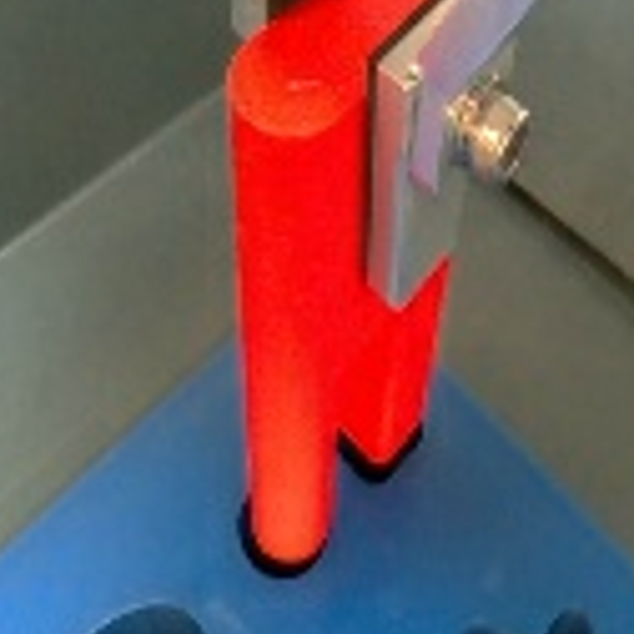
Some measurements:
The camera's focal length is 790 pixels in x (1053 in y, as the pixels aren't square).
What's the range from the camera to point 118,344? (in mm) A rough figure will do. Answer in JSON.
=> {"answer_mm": 287}
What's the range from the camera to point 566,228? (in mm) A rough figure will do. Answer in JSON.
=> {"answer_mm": 323}
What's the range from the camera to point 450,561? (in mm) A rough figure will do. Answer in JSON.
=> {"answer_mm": 195}
